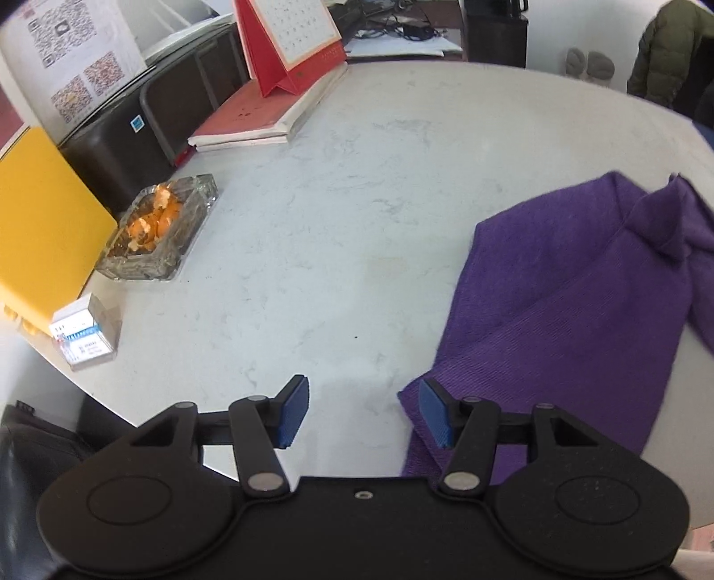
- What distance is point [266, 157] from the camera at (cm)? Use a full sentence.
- The estimated depth of point [266, 157] from the camera is 38.5 cm.
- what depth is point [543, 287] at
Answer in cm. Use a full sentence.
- Point [543, 287] appears at a camera distance of 22.9 cm.
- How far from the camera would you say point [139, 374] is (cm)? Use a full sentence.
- Point [139, 374] sits 25.6 cm from the camera.
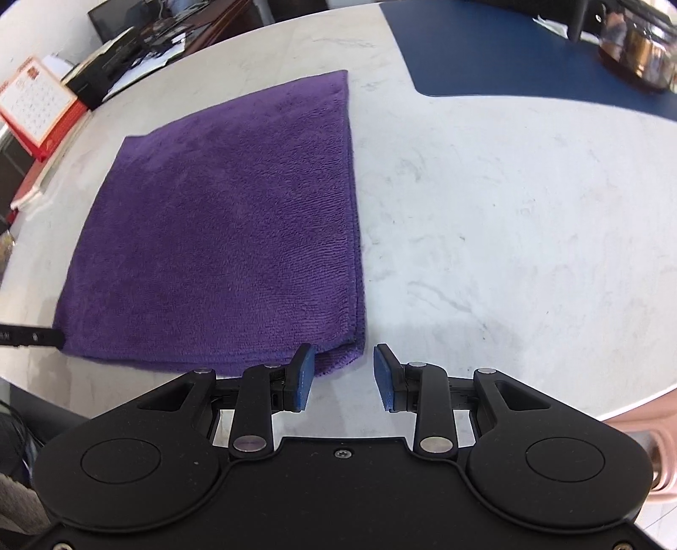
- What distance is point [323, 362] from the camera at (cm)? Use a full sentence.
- The estimated depth of point [323, 362] from the camera is 17.6 cm.
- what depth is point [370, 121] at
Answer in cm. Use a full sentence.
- Point [370, 121] appears at a camera distance of 26.2 cm.
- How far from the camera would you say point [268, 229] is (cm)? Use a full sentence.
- Point [268, 229] sits 22.5 cm from the camera.
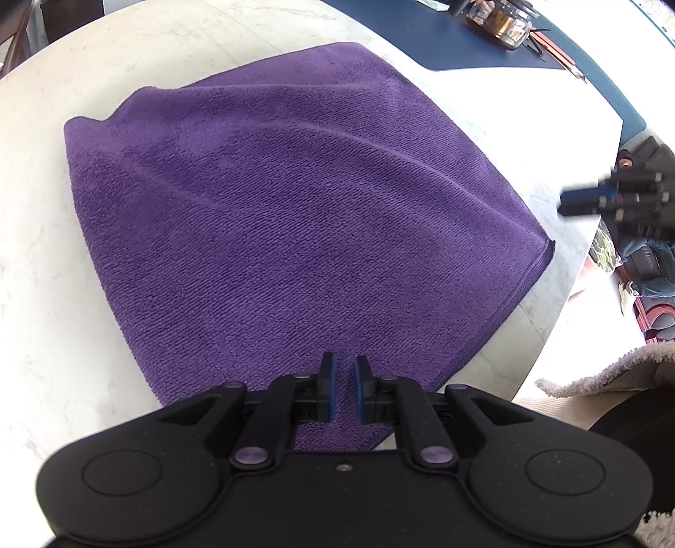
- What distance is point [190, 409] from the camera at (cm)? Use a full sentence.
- The estimated depth of point [190, 409] from the camera is 7.4 cm.
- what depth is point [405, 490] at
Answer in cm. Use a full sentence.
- Point [405, 490] appears at a camera distance of 5.0 cm.
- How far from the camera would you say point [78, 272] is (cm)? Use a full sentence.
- Point [78, 272] sits 13.7 cm from the camera.
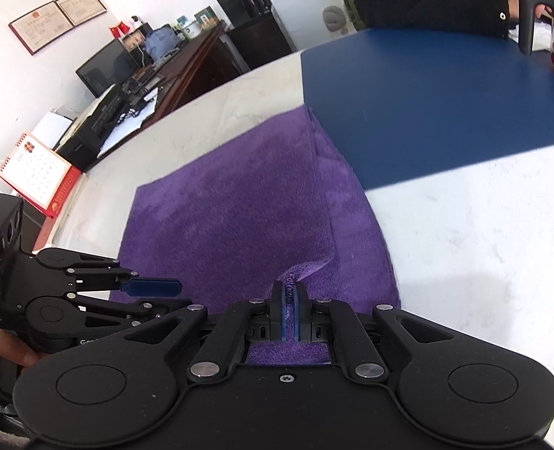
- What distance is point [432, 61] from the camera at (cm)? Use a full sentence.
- The estimated depth of point [432, 61] from the camera is 27.8 cm.
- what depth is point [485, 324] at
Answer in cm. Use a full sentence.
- Point [485, 324] appears at a camera distance of 13.3 cm.
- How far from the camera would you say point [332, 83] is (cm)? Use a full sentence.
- Point [332, 83] sits 34.3 cm from the camera.
